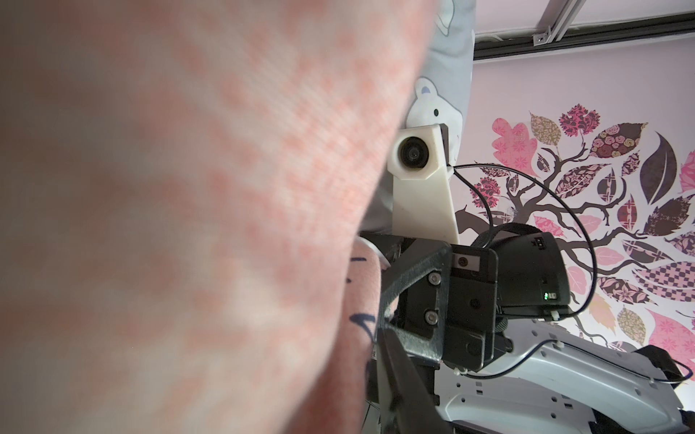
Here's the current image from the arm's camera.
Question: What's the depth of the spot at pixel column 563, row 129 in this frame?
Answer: around 63.4 cm

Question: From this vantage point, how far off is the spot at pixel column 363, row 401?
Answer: around 7.0 cm

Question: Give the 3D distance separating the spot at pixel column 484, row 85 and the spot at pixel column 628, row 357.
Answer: around 67.1 cm

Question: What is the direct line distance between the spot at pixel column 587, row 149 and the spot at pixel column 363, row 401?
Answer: around 83.2 cm

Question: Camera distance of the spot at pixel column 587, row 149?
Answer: around 61.1 cm

